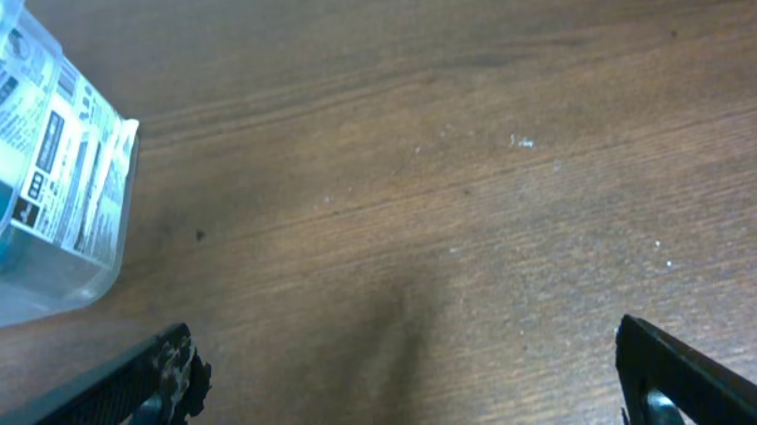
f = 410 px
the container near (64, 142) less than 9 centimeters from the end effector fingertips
No.
